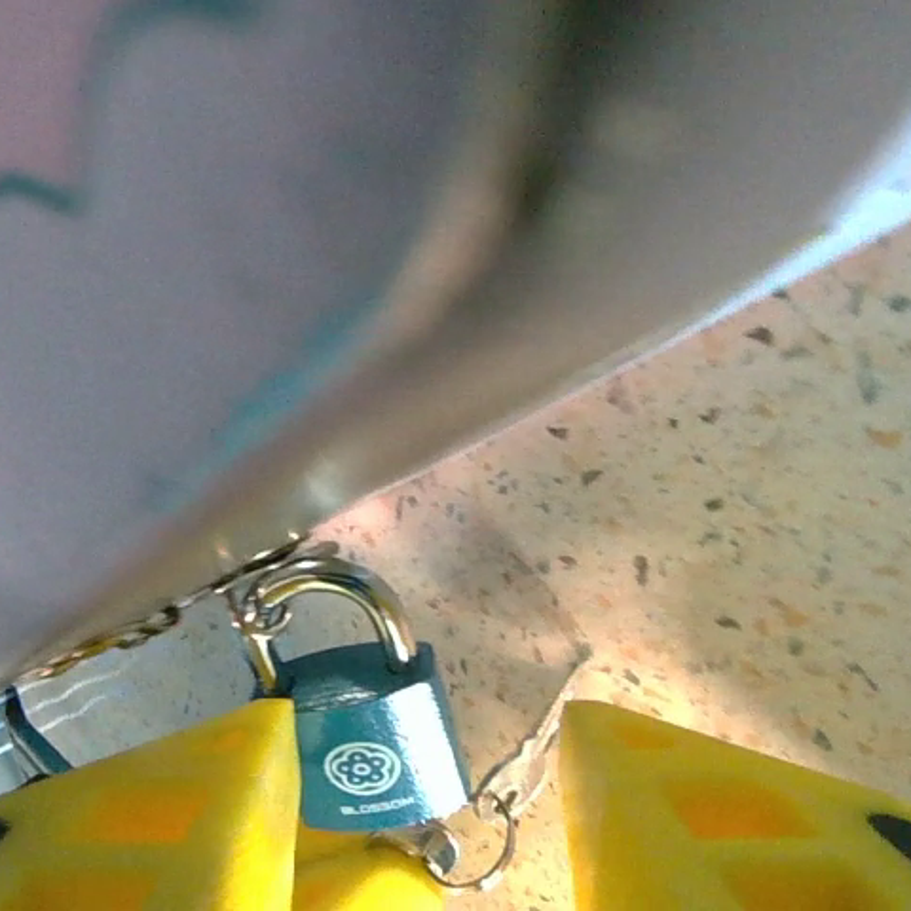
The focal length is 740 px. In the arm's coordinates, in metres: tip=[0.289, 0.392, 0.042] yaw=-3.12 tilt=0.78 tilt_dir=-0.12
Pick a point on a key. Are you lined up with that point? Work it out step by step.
Key: pixel (515, 782)
Spot straight below the gripper: (559, 639)
Offset right in the image ≈ -0.009 m
Offset up in the image ≈ -0.035 m
Image right, in the arm's axes = (cos(yaw), sin(yaw)) = (cos(-3.12), sin(-3.12)) = (-1.000, -0.022)
Image up, in the arm's axes = (-sin(yaw), cos(yaw)) = (0.022, -1.000)
Move = offset right * image right + offset up * image up = -0.009 * (-1.000, -0.022) + (-0.035) * (0.022, -1.000) = (0.008, 0.035) m
New position = tip + move = (0.289, 0.392) + (0.008, 0.035) = (0.297, 0.427) m
Length of the move = sqrt(0.008^2 + 0.035^2) = 0.036 m
Lined up (within 0.02 m)? 0.036 >= 0.02, so no
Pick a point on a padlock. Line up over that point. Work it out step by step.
Padlock: pixel (384, 767)
Spot straight below the gripper: (559, 639)
Offset right in the image ≈ -0.011 m
Offset up in the image ≈ -0.014 m
Image right, in the arm's axes = (cos(yaw), sin(yaw)) = (cos(-3.12), sin(-3.12)) = (-1.000, -0.022)
Image up, in the arm's axes = (-sin(yaw), cos(yaw)) = (0.022, -1.000)
Move = offset right * image right + offset up * image up = -0.011 * (-1.000, -0.022) + (-0.014) * (0.022, -1.000) = (0.011, 0.014) m
New position = tip + move = (0.289, 0.392) + (0.011, 0.014) = (0.300, 0.406) m
Length of the move = sqrt(0.011^2 + 0.014^2) = 0.018 m
Lined up before the move (within 0.02 m)? 0.018 < 0.02, so yes
